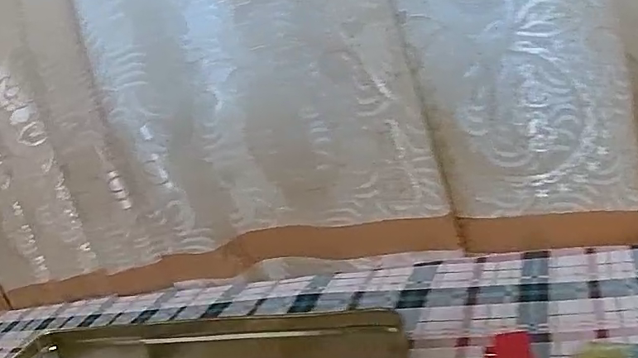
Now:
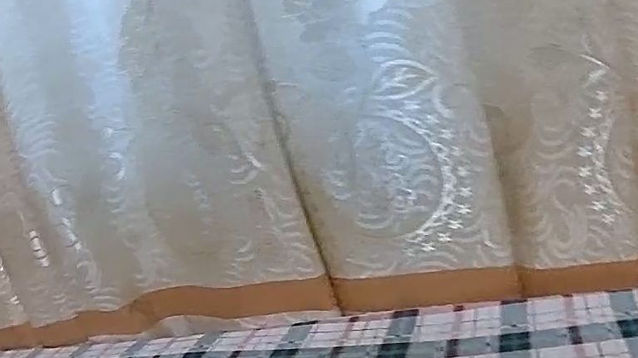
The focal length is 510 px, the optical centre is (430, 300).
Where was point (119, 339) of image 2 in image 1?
[210, 283]
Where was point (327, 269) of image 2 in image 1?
[453, 207]
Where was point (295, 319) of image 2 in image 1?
[417, 259]
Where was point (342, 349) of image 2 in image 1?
[478, 289]
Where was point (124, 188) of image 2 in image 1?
[221, 123]
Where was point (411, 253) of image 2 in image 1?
[545, 193]
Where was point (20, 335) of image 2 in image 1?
[91, 284]
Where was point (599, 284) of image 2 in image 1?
out of view
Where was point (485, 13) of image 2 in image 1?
out of view
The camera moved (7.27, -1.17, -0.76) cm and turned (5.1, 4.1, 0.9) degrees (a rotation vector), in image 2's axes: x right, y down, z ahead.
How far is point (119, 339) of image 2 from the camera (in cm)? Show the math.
Match in image 1: (210, 283)
Lens distortion: too large to triangulate
Estimated depth ≈ 43.6 cm
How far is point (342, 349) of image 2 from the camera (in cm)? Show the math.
Match in image 1: (478, 289)
Lens distortion: small
With the camera's turn undone = (478, 289) rotated by (-5.1, -4.1, -0.9) degrees = (442, 334)
Disparity in x = 442 − 342 = 100 px
Pixels from centre = 442 − 430 = 12 px
Depth = (focal length × move right − pixels from centre × move ahead) / disparity = (510 × 7.27 − 12 × (-0.76)) / 100 = (3707.7 − (-9.12)) / 100 = 3716.82 / 100 = 37.2 cm
